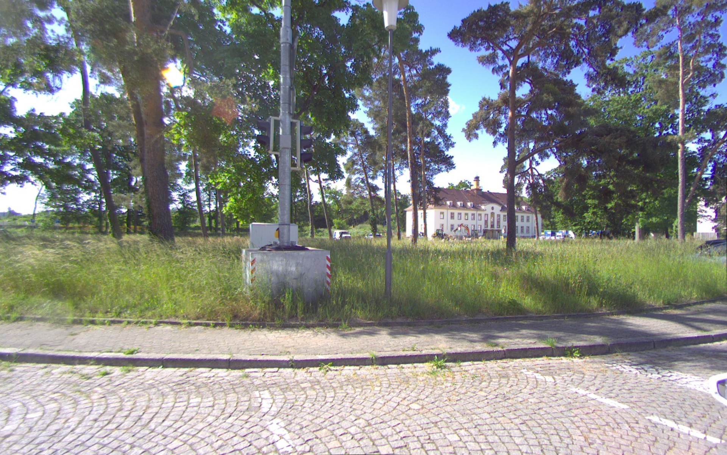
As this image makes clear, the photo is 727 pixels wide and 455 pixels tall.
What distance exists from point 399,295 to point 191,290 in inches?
146

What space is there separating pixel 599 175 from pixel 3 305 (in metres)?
20.7

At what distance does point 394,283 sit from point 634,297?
4.96m

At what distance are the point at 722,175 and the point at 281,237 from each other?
64664 mm

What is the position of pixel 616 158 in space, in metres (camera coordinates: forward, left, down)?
(15.39, -10.34, -2.83)

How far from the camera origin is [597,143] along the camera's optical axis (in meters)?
14.0

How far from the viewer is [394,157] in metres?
52.3

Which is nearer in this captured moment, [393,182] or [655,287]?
[655,287]

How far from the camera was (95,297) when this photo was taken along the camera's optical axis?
6.52 m

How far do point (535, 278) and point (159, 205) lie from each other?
10708 millimetres

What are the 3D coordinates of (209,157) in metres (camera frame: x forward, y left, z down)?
(10.25, 4.30, -1.93)

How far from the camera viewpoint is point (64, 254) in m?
8.12

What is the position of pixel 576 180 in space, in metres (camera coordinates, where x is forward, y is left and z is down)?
(18.04, -10.19, -2.32)

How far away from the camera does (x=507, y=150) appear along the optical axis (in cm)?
1905

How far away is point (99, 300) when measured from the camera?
6478 mm

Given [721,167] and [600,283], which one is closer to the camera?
[600,283]

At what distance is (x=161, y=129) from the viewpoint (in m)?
9.29

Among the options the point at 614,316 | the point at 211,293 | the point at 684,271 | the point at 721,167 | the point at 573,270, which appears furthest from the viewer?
the point at 721,167

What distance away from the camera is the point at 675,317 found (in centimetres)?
667

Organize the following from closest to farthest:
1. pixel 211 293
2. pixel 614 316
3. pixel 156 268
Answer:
pixel 211 293 < pixel 614 316 < pixel 156 268

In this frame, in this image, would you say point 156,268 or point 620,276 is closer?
point 156,268

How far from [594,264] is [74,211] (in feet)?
295

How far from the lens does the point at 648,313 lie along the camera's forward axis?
23.3ft
